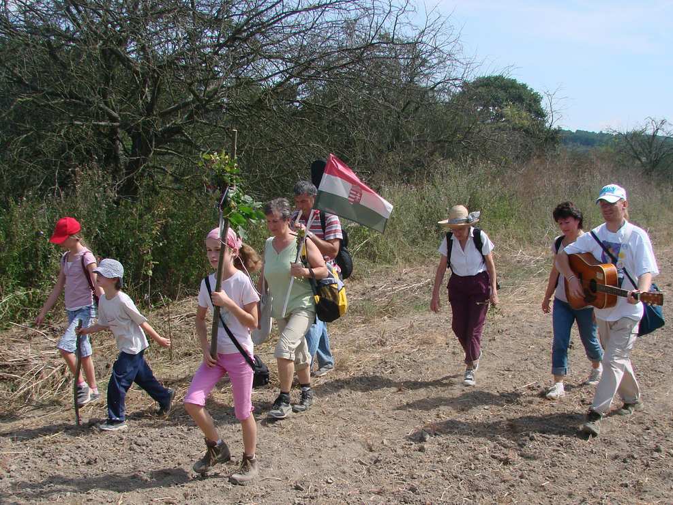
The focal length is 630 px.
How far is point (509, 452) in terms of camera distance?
15.9ft

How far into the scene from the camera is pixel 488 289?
19.9 feet

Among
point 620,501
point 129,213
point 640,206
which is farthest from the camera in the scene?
point 640,206

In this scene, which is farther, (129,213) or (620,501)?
(129,213)

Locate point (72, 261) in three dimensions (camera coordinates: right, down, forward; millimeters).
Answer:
(-2469, 80, 6000)

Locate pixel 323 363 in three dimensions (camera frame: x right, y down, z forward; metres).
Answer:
(-0.14, 1.19, 6.81)

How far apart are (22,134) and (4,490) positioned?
676 centimetres

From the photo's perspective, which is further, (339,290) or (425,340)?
(425,340)

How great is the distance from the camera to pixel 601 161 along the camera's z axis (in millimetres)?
26112

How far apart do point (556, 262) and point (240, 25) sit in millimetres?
6754

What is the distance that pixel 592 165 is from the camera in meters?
23.6

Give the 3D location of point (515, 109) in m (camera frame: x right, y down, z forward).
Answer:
(7.08, -5.64, 24.84)

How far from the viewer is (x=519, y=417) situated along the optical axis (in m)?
5.51

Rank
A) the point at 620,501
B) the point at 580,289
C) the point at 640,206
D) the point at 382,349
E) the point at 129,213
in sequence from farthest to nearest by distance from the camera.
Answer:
the point at 640,206
the point at 129,213
the point at 382,349
the point at 580,289
the point at 620,501

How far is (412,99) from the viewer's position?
42.9 feet

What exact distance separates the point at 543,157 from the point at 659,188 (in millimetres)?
7352

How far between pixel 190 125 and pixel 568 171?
1475cm

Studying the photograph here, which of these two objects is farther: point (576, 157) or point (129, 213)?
point (576, 157)

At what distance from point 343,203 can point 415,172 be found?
12327mm

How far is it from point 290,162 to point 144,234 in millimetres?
3120

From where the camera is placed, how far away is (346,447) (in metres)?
5.04

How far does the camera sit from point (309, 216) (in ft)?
19.7

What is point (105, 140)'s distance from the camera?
34.6 ft
